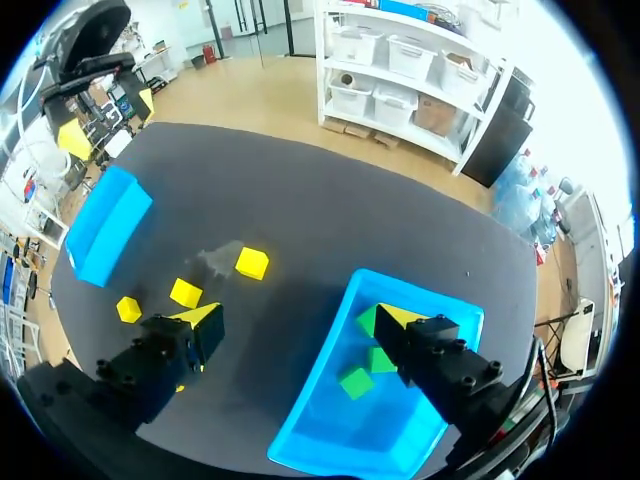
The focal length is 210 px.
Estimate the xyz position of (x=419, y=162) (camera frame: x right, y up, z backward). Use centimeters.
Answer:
(77.8, 49.3, -126.3)

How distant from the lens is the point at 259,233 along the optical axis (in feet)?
0.991

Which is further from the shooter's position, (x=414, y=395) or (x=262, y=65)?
(x=262, y=65)

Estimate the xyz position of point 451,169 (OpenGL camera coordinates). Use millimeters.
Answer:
(1047, 465, -1226)

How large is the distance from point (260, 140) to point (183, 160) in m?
0.180

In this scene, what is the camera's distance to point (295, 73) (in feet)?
6.585

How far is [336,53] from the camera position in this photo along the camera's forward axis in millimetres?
926

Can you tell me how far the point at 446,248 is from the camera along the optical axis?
10.79 inches

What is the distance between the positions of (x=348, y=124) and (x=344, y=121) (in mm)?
43

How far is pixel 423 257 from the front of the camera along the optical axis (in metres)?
0.271

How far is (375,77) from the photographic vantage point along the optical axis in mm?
1061

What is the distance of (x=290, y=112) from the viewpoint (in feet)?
5.215

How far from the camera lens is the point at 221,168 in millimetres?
367

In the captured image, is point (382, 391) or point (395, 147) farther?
point (395, 147)

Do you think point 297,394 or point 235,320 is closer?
point 297,394

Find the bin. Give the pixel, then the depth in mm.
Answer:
(322, 363), 161 mm

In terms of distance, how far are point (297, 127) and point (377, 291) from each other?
5.097ft

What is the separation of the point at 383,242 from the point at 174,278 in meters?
0.318
